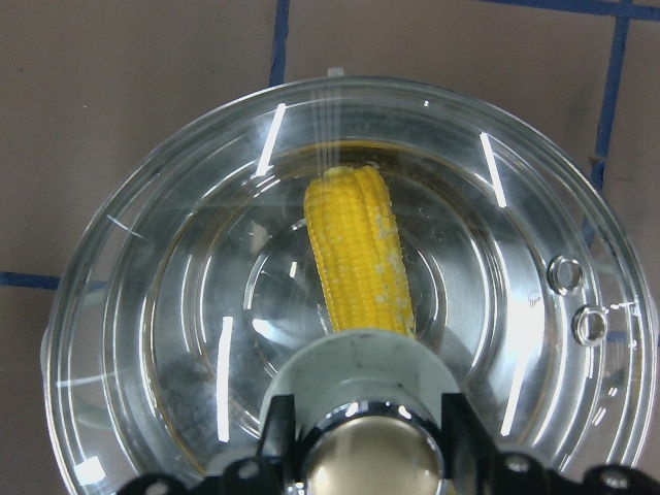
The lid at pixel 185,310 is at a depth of 259 millimeters.
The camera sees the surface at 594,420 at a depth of 216 millimeters.
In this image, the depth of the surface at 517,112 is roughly 343 millimeters.
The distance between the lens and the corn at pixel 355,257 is 258 millimeters.
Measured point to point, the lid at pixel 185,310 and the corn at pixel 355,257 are 97 millimeters apart.
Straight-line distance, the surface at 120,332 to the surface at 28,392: 209 millimeters.
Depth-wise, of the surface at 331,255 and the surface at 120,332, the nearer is the surface at 120,332.
